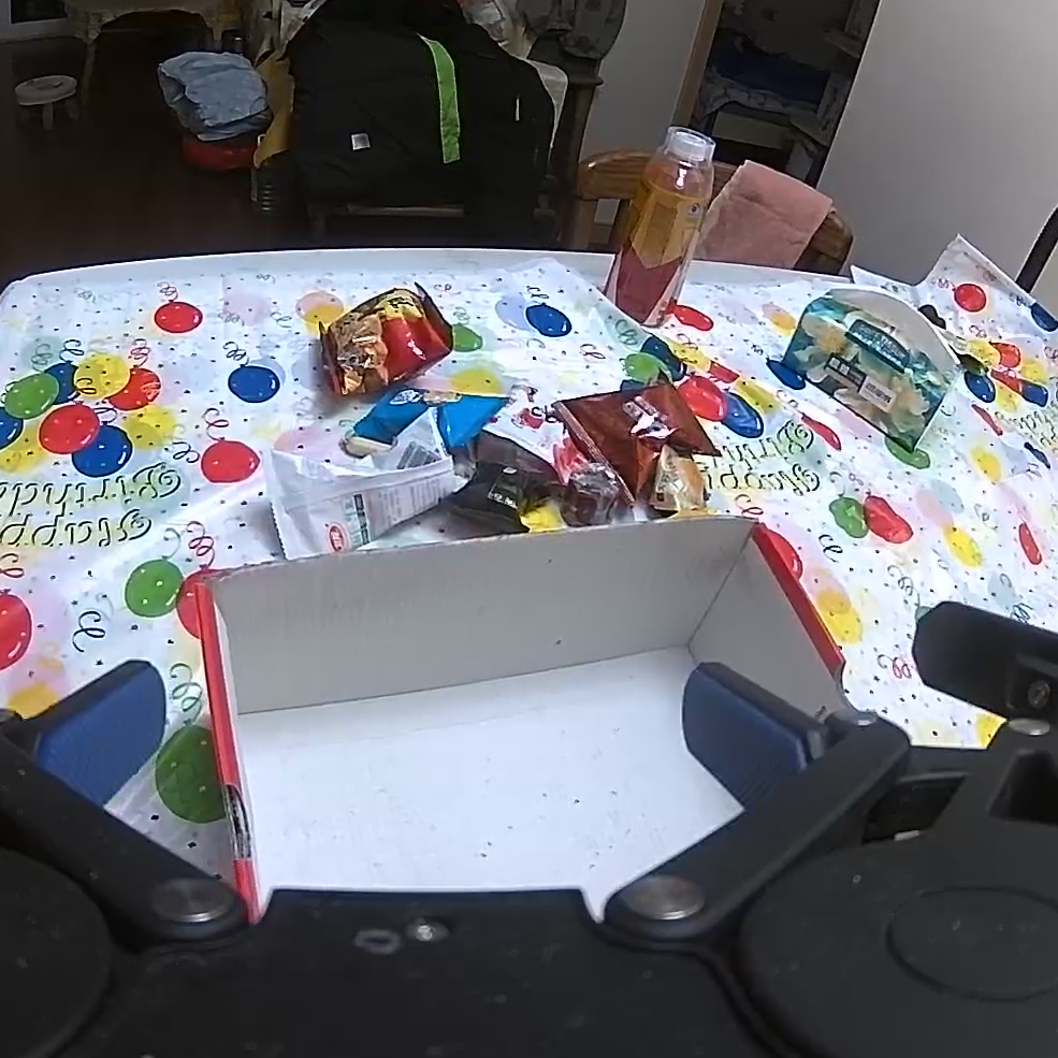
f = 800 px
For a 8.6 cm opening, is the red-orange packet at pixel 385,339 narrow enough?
yep

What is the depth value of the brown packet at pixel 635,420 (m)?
Roughly 0.537 m.

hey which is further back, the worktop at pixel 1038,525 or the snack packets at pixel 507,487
It's the worktop.

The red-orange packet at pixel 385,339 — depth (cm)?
Depth: 56.5 cm.

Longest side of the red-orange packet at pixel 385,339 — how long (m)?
Looks like 0.095 m.

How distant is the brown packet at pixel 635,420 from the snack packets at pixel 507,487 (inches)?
Straight line: 4.4 in.

